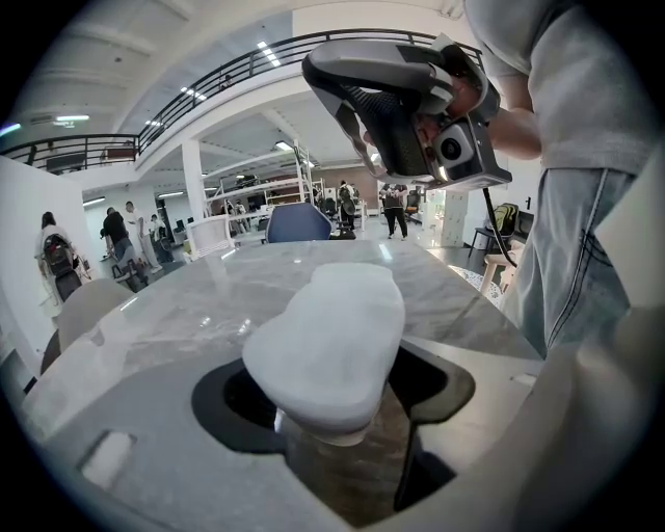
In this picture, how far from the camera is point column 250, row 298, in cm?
Approximately 20.6 cm.
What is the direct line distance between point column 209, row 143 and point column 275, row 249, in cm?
It comes to 441.7 cm.
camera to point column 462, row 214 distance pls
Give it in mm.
2493 mm.
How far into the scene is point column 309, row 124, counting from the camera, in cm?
About 283.8 cm.
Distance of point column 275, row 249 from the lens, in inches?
15.8 in, roughly.
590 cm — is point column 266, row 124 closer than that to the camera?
yes
